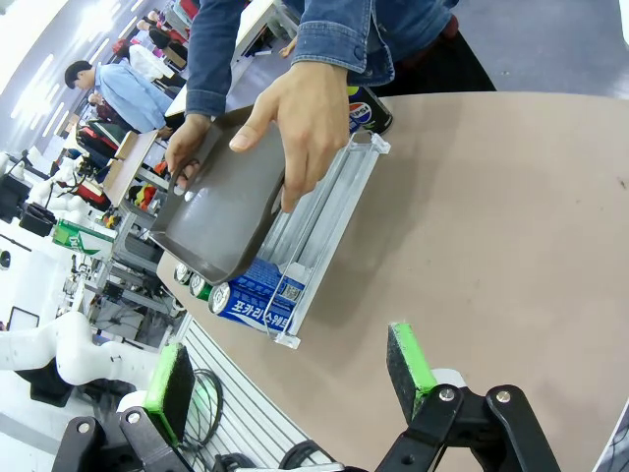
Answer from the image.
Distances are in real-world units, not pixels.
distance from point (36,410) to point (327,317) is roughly 3.345 meters
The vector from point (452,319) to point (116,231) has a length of 2.628 meters.
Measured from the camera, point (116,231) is 2.419 meters away.
